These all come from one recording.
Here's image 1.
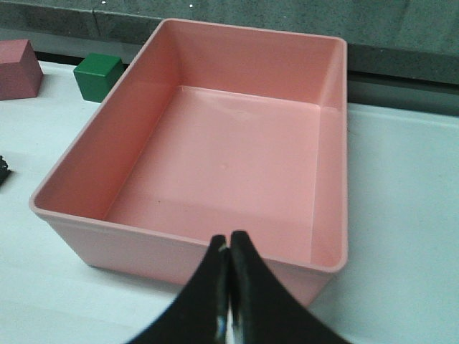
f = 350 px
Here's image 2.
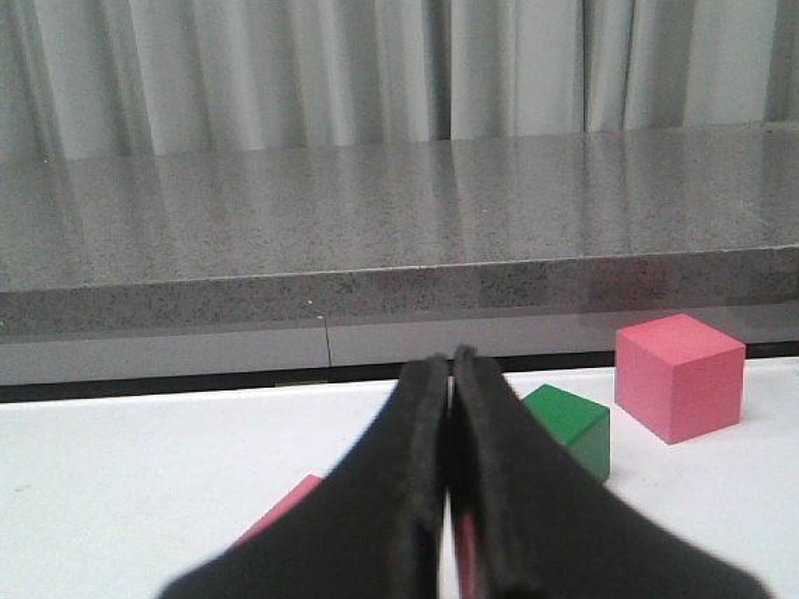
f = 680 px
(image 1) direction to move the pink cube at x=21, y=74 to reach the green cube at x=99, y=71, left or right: right
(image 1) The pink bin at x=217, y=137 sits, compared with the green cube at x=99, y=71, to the right in the photo.
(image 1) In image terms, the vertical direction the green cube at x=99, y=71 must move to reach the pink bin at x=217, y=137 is down.
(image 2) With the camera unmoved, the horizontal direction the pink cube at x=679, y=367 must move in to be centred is left.
